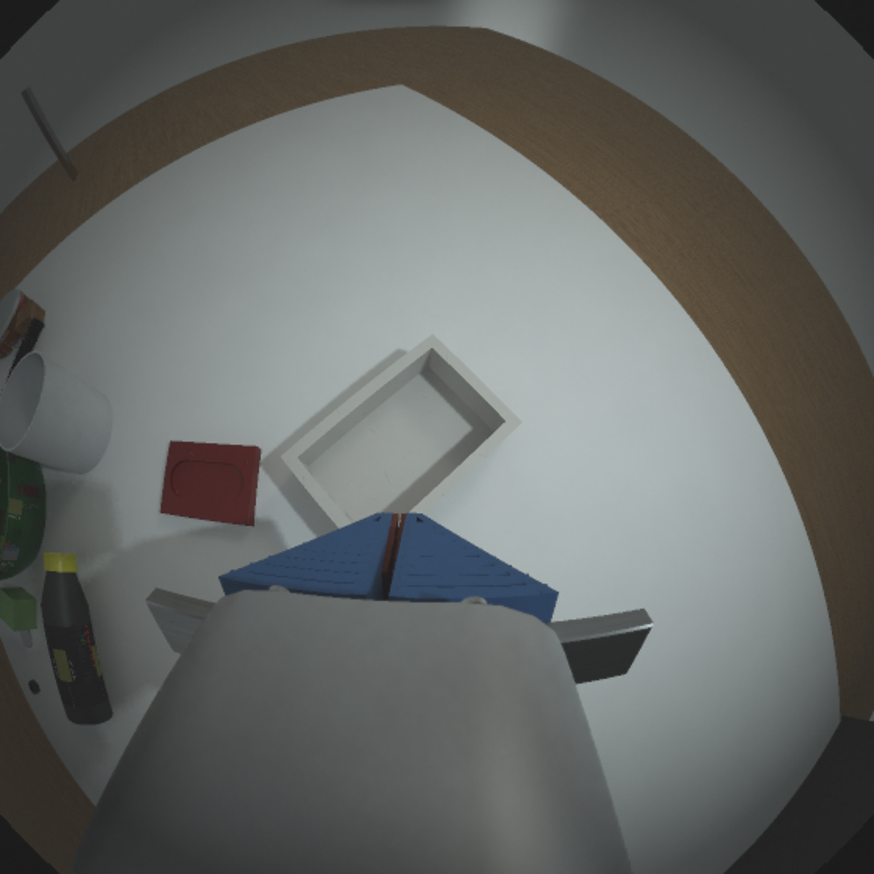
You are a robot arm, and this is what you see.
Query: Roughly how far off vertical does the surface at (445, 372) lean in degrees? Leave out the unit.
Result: 3
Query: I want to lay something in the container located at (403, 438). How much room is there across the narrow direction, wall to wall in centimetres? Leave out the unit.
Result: 6.1
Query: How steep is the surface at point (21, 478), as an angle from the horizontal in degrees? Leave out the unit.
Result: 84
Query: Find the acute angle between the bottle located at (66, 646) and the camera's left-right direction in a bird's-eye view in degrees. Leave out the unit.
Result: 82
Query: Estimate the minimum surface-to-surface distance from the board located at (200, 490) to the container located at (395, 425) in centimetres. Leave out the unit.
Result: 2.5
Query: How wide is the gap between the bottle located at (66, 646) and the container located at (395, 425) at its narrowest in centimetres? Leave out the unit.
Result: 19.6
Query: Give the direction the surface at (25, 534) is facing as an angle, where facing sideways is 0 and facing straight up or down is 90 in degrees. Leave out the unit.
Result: 11
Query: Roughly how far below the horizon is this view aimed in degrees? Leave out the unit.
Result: 73
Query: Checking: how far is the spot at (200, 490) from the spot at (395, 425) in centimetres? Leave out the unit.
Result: 13.5
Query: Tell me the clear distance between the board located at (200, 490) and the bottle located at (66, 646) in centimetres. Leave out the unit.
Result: 9.4
